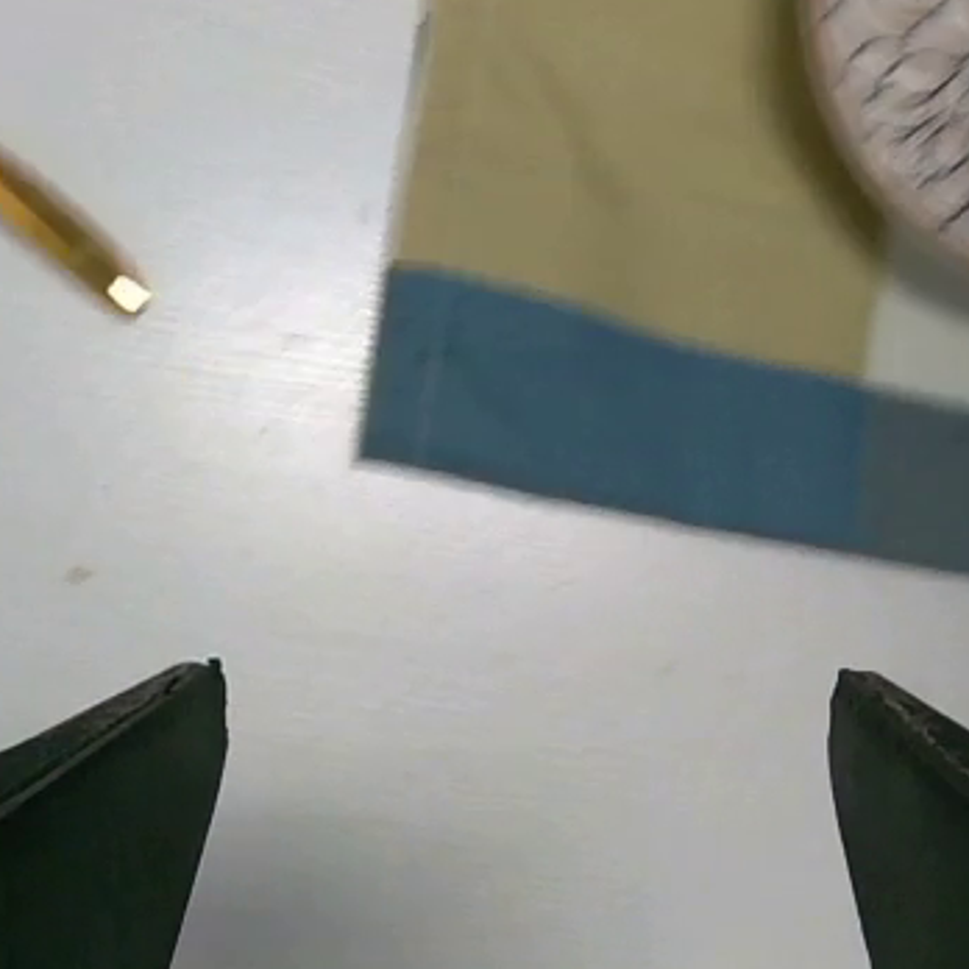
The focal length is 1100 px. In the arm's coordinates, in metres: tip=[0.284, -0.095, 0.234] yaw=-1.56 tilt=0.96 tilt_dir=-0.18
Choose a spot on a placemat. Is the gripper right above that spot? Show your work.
Placemat: at (611, 421)
Spot straight below the gripper: (376, 653)
Offset right in the image ≈ 0.081 m
Offset up in the image ≈ 0.081 m
Image right, in the arm's axes = (cos(yaw), sin(yaw)) = (cos(-1.56), sin(-1.56)) = (0.011, -1.000)
Image up, in the arm's axes = (-sin(yaw), cos(yaw)) = (1.000, 0.011)
Move = offset right × image right + offset up × image up = 0.081 × (0.011, -1.000) + 0.081 × (1.000, 0.011) = (0.082, -0.080) m
Goal = tip + move = (0.284, -0.095) + (0.082, -0.080) = (0.366, -0.175) m
Length of the move = √(0.082² + (-0.080)²) = 0.115 m
Lined up (within 0.02 m)? 0.115 ≥ 0.02, so no
